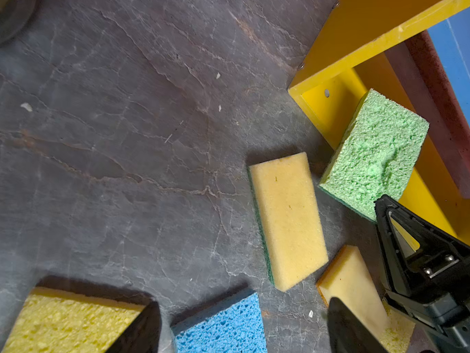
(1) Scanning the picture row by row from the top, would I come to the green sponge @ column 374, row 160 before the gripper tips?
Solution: Yep
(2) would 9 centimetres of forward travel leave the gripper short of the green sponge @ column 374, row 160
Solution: Yep
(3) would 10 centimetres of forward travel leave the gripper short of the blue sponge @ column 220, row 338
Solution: Nope
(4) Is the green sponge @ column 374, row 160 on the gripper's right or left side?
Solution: Right
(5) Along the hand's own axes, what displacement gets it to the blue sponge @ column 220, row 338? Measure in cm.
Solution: Left by 1.8 centimetres, down by 10.4 centimetres and forward by 5.4 centimetres
